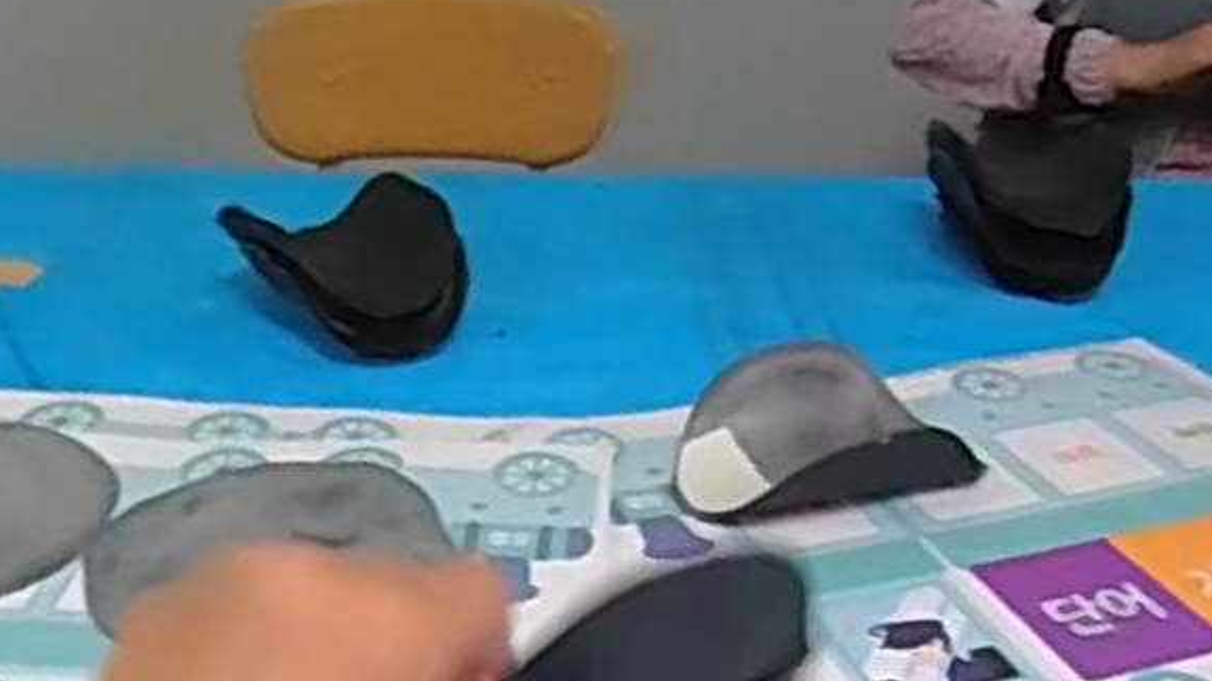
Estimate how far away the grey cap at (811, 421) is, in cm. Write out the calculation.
Edge pixels: (673, 489), (964, 442)
Real size ≈ 14.0 cm
Apparent size = √((964 − 673)² + (489 − 442)²) = 295 px
Focal length ≈ 1540 px
Distance = focal length × real size / apparent size = 1540 × 14.0 / 295 = 73.1 cm
